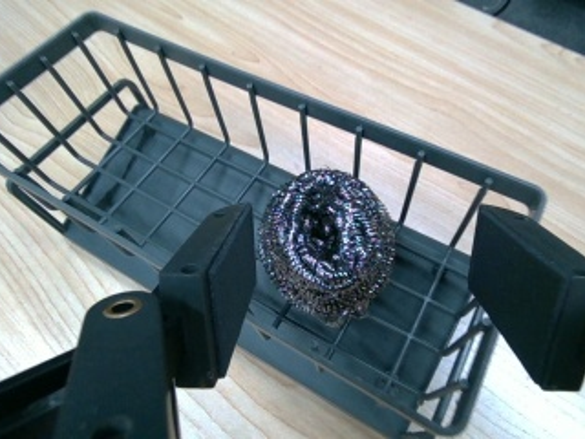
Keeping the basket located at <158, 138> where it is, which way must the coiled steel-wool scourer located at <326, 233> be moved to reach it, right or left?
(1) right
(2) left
(2)
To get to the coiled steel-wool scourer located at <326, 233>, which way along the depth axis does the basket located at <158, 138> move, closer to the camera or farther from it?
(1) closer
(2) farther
(1)
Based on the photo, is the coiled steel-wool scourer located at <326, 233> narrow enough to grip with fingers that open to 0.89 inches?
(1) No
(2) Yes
(1)
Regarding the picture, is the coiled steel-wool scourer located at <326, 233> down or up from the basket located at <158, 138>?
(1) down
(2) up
(1)
